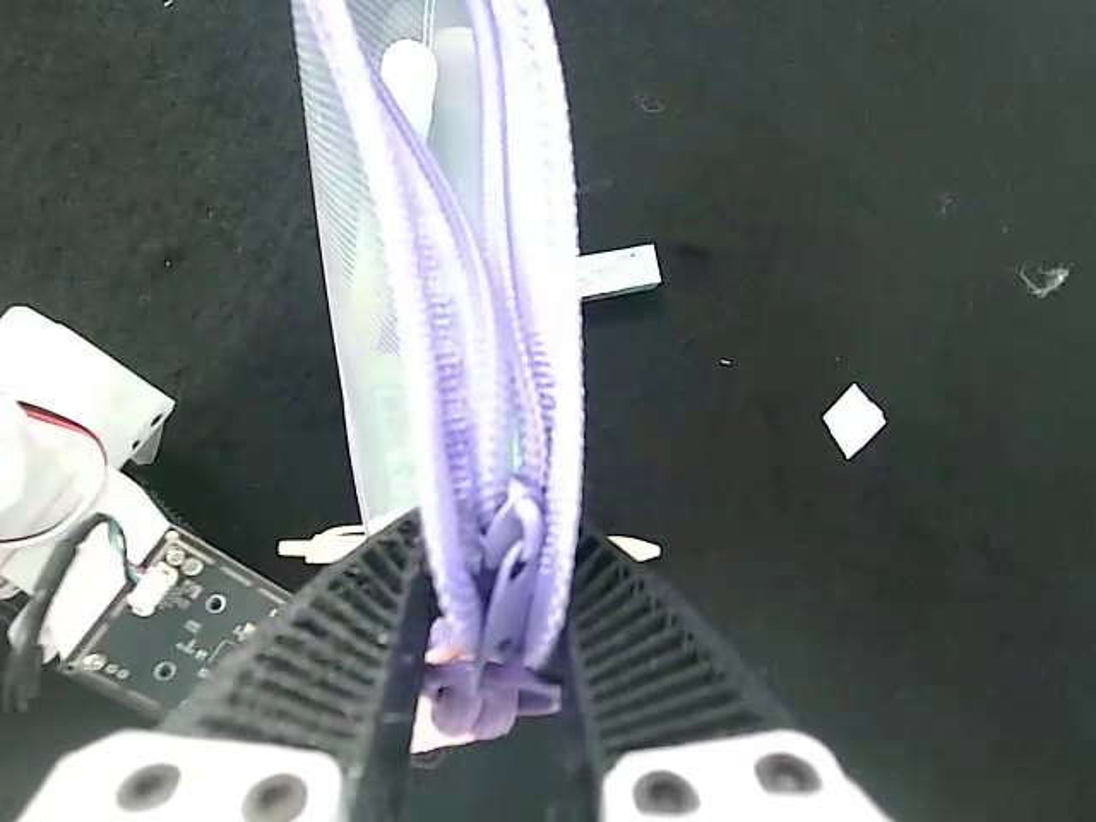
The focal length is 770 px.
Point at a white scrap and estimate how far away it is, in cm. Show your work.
Pixel: (851, 420)
Edge pixels: (834, 403), (869, 440)
Apparent span = √((869 − 834)² + (440 − 403)²) = 51 px
Real span ≈ 2.1 cm
Depth = focal length × real span ÷ apparent span = 770 × 2.1 ÷ 51 = 31.7 cm
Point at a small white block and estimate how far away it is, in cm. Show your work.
Pixel: (617, 271)
Edge pixels: (615, 251), (621, 293)
Apparent span = √((621 − 615)² + (293 − 251)²) = 42 px
Real span ≈ 1.7 cm
Depth = focal length × real span ÷ apparent span = 770 × 1.7 ÷ 42 = 31.2 cm
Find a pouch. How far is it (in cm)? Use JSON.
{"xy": [463, 343], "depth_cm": 11.0}
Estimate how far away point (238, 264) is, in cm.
30.1
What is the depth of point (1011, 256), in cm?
33.3
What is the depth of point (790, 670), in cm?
30.2
